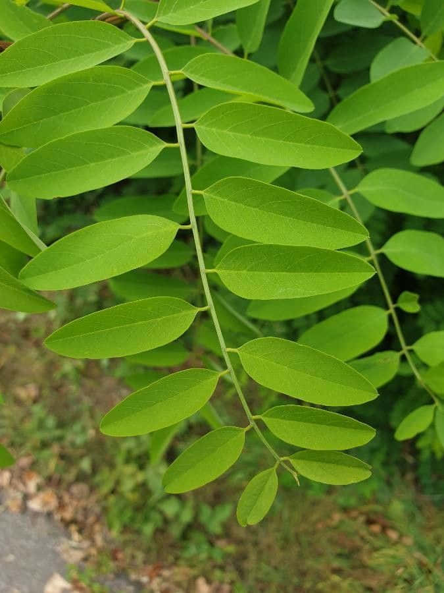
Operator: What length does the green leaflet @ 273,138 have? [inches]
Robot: I'd guess 1.7 in.
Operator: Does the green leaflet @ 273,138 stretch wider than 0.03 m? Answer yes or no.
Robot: No
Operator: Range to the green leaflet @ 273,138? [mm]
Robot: 226 mm, roughly.
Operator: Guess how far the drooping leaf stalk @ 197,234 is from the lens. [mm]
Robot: About 228 mm.
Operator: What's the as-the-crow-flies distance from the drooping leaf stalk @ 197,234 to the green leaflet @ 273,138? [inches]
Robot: Looks like 1.3 in.
